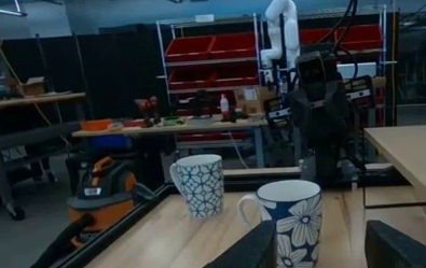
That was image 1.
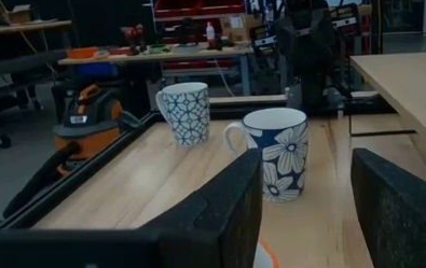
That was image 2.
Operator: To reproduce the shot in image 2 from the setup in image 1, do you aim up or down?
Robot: down
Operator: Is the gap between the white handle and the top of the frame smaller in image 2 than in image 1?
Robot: yes
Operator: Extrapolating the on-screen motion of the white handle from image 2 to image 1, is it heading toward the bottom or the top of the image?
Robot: the bottom
